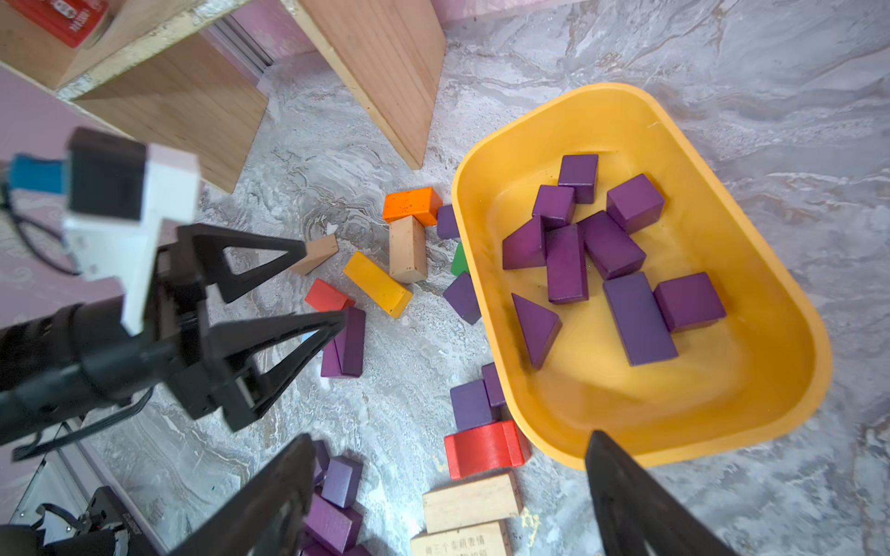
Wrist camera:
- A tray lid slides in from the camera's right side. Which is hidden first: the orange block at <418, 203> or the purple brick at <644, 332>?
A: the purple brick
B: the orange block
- A: the purple brick
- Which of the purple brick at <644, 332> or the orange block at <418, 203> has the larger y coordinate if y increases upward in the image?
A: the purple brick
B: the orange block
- B: the orange block
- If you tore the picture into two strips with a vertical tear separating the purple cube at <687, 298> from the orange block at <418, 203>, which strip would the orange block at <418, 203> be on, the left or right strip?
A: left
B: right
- A: left
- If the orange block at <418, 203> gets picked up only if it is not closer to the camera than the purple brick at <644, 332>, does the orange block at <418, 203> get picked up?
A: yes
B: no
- A: yes
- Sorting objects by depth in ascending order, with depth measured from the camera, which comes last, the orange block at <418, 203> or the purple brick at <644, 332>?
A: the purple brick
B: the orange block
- B: the orange block
